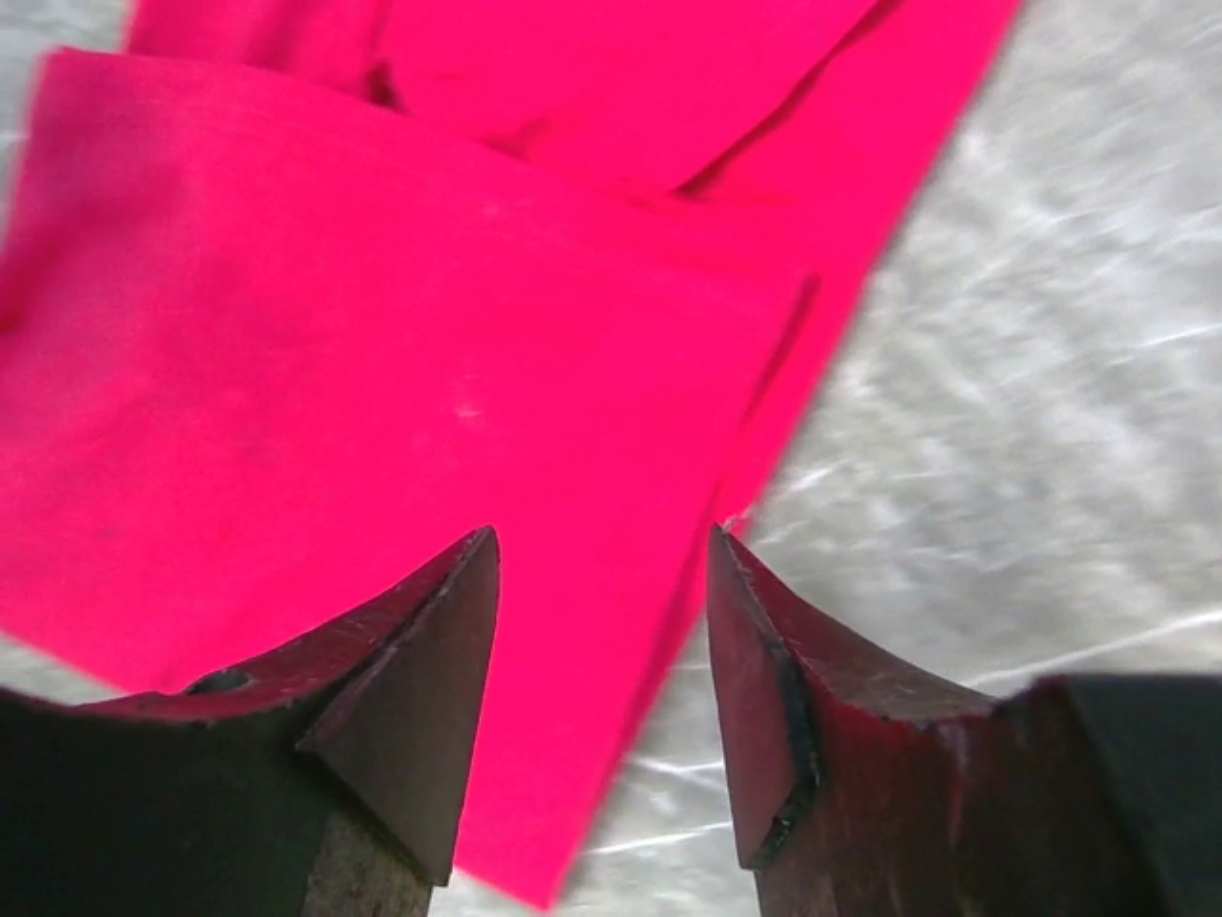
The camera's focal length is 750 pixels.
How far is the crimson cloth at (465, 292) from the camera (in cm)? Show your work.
Real size ≈ 26.0 cm
Endpoints: (43, 73), (780, 455)
Size in pixels = sqrt((780 - 43)^2 + (455 - 73)^2) = 830 px
Distance = focal length * real size / size in pixels = 750 * 26.0 / 830 = 23.5 cm
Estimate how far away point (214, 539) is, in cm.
24.3
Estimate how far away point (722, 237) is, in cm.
21.6
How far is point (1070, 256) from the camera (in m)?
0.203
